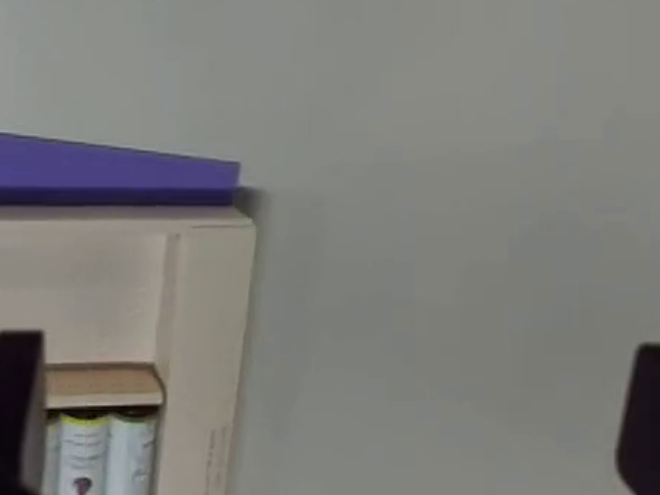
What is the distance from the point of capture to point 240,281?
503mm

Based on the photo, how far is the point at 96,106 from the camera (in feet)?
1.551

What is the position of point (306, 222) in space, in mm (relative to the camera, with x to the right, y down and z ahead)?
(-13, -12, 535)

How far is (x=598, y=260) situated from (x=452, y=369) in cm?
9.8

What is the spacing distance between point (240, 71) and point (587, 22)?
0.585 ft

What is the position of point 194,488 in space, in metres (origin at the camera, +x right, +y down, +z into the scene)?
(-0.068, 0.121, 0.538)

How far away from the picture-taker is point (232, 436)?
1.852ft

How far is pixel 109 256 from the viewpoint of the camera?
497mm

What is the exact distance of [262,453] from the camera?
575mm

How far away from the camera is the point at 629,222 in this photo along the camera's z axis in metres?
0.614

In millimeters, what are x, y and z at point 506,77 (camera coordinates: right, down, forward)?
(83, -83, 551)

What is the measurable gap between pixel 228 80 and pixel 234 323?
0.114 m

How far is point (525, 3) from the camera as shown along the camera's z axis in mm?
540

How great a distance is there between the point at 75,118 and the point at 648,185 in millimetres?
312

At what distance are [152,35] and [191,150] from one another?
0.057 meters

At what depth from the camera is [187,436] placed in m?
0.523

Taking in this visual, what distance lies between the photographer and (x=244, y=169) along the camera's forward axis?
1.681 ft

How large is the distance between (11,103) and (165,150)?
0.246 ft
